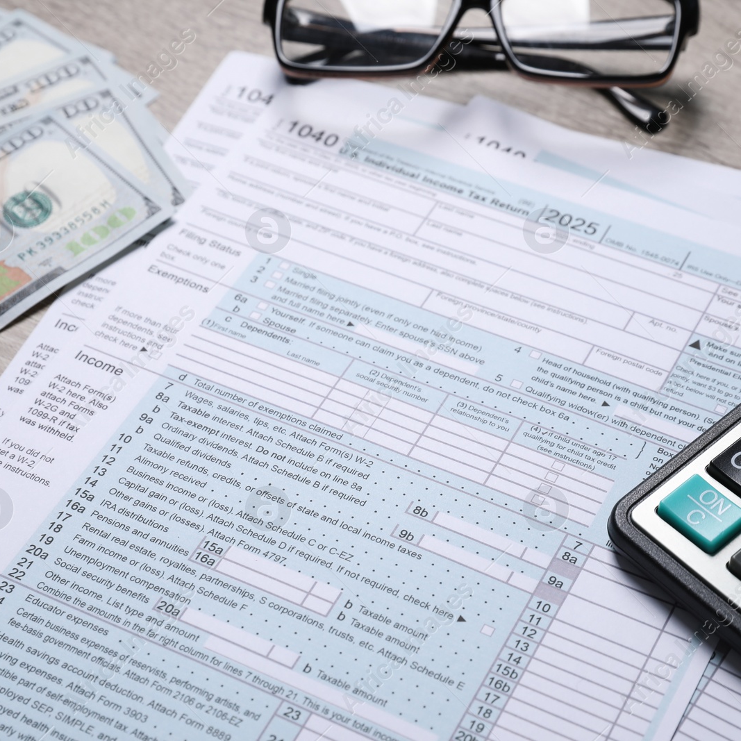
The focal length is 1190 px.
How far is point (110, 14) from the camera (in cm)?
43.3
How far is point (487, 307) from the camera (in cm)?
36.4
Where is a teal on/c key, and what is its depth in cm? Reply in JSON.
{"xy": [702, 514], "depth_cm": 30.7}
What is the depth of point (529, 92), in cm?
41.4
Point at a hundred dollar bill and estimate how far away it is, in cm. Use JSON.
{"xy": [128, 141], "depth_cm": 39.9}
